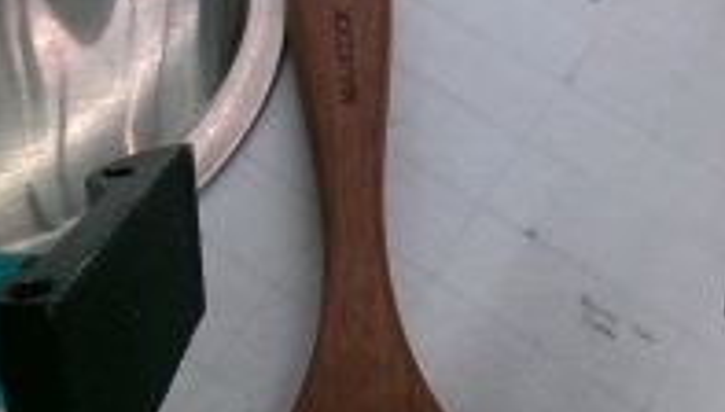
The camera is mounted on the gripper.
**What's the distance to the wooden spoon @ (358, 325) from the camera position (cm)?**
Maybe 13.9 centimeters.

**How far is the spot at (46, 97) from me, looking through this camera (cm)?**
Roughly 16.5 centimeters from the viewpoint.

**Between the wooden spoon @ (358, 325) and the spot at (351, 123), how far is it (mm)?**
My estimate is 41 millimeters.

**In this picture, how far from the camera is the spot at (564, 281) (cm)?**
About 16.1 centimeters.

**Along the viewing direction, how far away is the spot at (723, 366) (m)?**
I'd say 0.156 meters.

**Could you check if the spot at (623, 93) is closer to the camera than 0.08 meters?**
Nope

